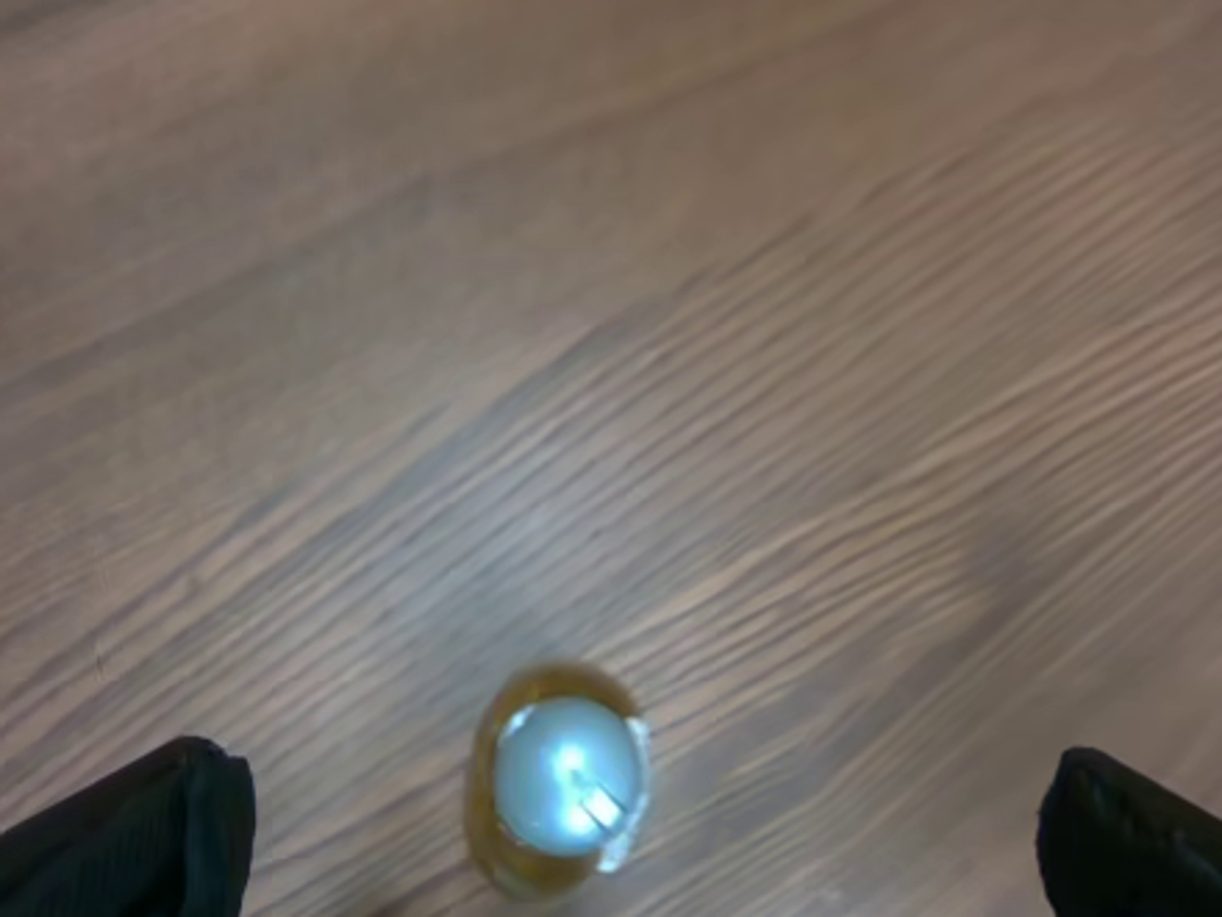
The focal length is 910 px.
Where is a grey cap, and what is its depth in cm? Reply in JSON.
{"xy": [567, 776], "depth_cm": 18.1}
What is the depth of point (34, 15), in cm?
40.3
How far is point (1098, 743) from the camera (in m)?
0.37
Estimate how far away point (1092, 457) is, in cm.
40.6
